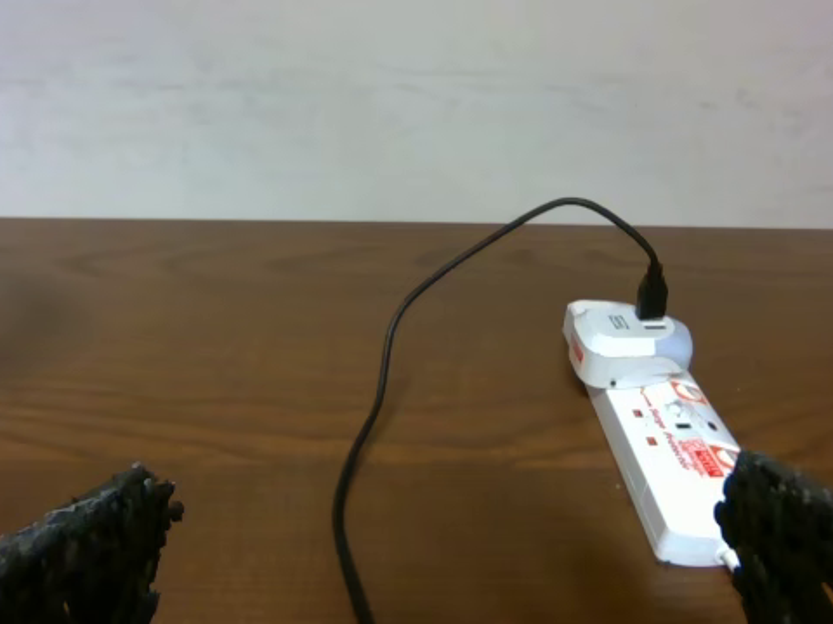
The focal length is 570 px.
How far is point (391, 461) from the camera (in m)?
0.319
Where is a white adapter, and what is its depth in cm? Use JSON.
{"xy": [615, 338], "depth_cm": 32.9}
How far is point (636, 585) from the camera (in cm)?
25.6
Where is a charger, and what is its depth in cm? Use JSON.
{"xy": [389, 347], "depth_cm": 40.0}
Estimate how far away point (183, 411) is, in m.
0.352
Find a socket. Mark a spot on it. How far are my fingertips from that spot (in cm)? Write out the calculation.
Where the fingertips would meet: pixel (426, 516), depth ≈ 9.5 cm
Socket: pixel (667, 441), depth ≈ 29.9 cm
Forward = object depth - fingertip depth = 29.9 - 9.5 = 20.4 cm
Right of the fingertips ≈ 12.8 cm
Down from the fingertips ≈ 3.5 cm
Straight-line distance = √(forward² + right² + down²) = √(20.4² + 12.8² + 3.5²) = 24.3 cm
